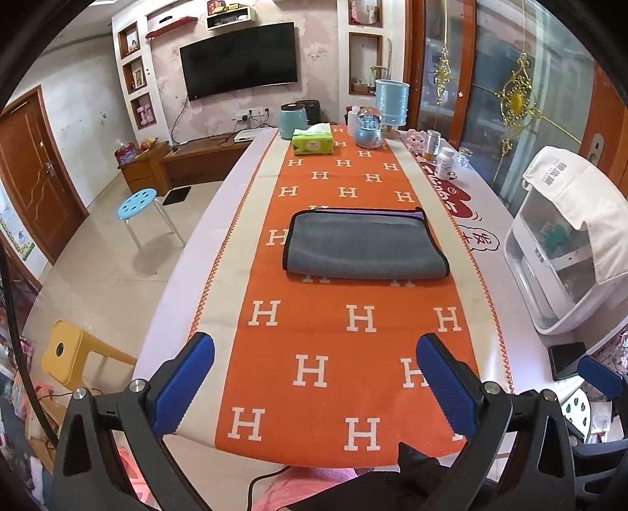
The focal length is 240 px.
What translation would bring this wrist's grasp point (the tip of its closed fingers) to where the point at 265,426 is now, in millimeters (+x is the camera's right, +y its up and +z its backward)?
(-61, -171, -127)

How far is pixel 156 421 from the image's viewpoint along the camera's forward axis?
0.053 metres

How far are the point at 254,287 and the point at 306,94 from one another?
2169 mm

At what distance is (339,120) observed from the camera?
2.009m

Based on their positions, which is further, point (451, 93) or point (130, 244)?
point (130, 244)

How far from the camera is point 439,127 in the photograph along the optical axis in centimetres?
108.9

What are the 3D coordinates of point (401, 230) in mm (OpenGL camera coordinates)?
(183, 74, -469)

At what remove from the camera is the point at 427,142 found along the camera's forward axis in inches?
27.40

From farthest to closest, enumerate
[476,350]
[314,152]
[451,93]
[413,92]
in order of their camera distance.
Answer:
[413,92]
[451,93]
[314,152]
[476,350]

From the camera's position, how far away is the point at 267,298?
39.0cm

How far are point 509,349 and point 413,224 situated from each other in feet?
1.063

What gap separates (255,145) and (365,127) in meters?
0.424

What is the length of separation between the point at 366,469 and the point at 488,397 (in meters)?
0.261

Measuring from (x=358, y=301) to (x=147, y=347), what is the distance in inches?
14.53

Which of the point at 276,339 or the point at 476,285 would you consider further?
the point at 476,285

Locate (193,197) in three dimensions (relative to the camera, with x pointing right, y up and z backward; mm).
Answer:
(-1119, 652, -2011)

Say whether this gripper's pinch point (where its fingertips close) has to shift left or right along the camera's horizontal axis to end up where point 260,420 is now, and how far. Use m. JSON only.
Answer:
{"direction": "left", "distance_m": 0.068}

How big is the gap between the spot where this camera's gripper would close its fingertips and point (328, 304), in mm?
251

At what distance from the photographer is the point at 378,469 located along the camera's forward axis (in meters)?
0.213

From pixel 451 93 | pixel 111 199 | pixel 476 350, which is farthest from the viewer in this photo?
pixel 111 199

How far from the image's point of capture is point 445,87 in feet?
2.888

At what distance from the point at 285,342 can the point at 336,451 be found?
6.78 inches

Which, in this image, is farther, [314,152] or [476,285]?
[314,152]

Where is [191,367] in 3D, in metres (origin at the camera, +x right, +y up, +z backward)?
(-0.050, -0.042, -0.085)

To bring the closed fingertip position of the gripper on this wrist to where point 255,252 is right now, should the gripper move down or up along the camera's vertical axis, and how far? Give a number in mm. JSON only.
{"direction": "up", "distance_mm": 62}

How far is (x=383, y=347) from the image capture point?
1.071 feet

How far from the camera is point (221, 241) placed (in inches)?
19.11
